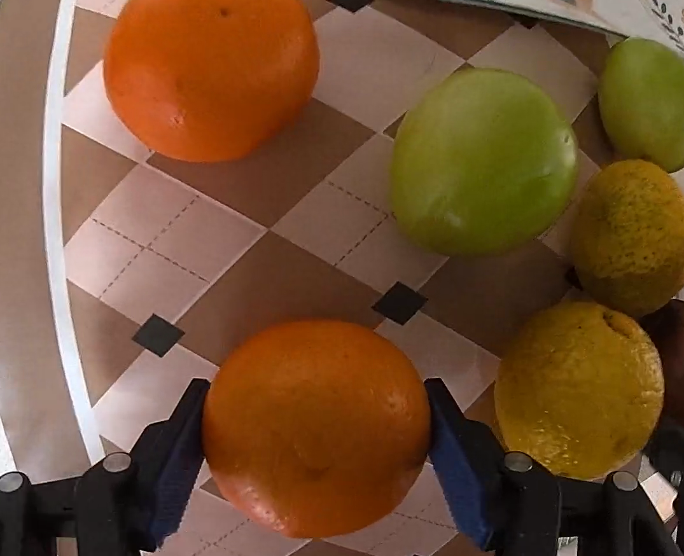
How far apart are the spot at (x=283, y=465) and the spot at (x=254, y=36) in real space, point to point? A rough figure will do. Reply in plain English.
About 10 cm, straight-line.
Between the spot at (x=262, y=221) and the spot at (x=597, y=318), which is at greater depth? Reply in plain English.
The spot at (x=262, y=221) is more distant.
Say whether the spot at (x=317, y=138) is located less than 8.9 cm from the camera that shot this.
no
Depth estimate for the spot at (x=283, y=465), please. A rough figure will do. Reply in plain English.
Close to 8 cm.
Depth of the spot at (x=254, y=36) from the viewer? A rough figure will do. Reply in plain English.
I'd estimate 8 cm.
